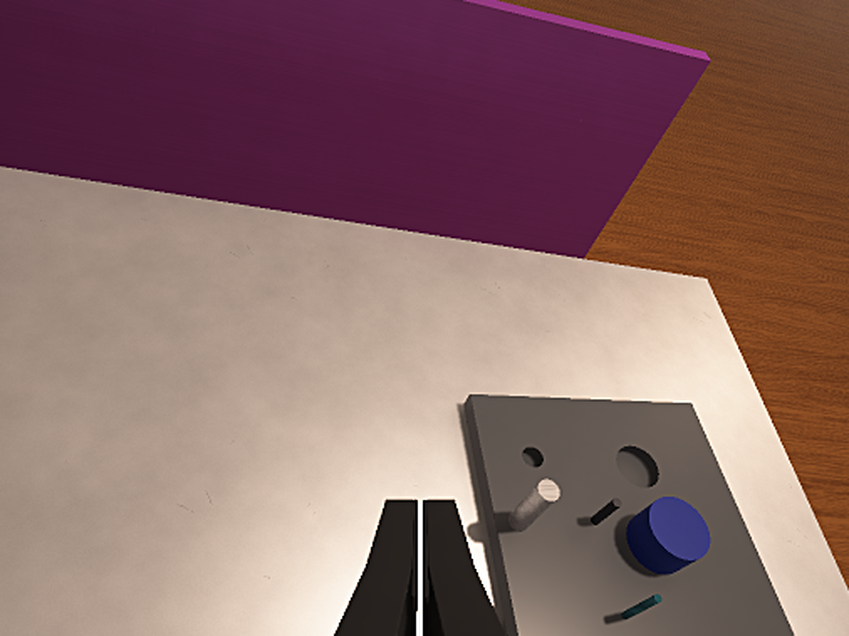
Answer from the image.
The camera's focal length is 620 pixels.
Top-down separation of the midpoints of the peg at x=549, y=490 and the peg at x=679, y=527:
99 mm
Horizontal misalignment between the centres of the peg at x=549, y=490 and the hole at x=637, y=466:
113 mm
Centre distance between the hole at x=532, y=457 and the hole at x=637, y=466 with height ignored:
84 mm
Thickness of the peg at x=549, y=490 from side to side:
14 mm
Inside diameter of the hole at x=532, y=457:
16 mm
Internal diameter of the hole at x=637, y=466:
34 mm
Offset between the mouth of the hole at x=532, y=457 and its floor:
10 mm
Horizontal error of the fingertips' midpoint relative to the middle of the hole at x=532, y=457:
227 mm
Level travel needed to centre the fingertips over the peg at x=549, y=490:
180 mm
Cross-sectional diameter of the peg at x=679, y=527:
43 mm
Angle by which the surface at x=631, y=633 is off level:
0°
